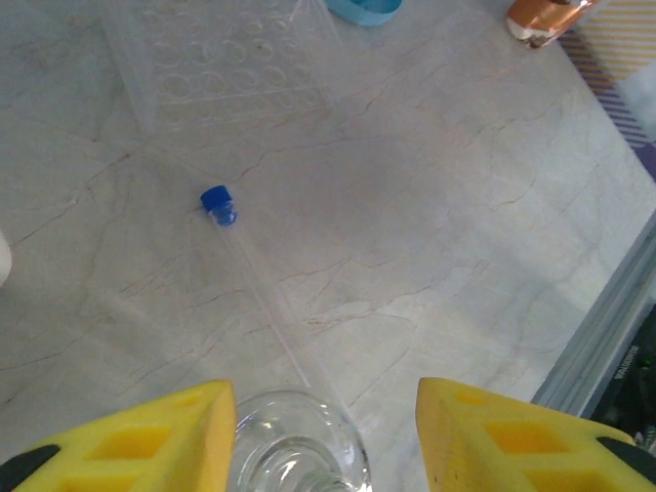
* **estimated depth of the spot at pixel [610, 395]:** 322 millimetres
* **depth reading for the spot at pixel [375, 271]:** 264 millimetres
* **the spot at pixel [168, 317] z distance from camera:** 204 millimetres
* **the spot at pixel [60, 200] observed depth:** 198 millimetres
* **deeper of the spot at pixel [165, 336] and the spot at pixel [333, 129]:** the spot at pixel [333, 129]
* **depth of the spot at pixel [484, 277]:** 303 millimetres
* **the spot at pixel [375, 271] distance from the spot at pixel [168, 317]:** 130 millimetres
